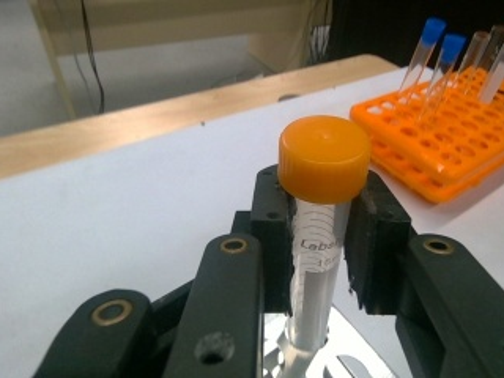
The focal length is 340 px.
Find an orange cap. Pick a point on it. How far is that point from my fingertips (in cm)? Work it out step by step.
Where the fingertips would meet: pixel (310, 194), depth ≈ 11.2 cm
Orange cap: pixel (323, 159), depth ≈ 8.0 cm
Forward = object depth − fingertip depth = 8.0 − 11.2 = -3.2 cm
Right of the fingertips ≈ 0.0 cm
Down from the fingertips ≈ -0.9 cm
Distance = √(forward² + right² + down²) = √((-3.2)² + 0.0² + (-0.9)²) = 3.3 cm
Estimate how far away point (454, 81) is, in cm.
40.4
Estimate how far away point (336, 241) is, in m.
0.092
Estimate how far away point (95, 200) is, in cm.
28.1
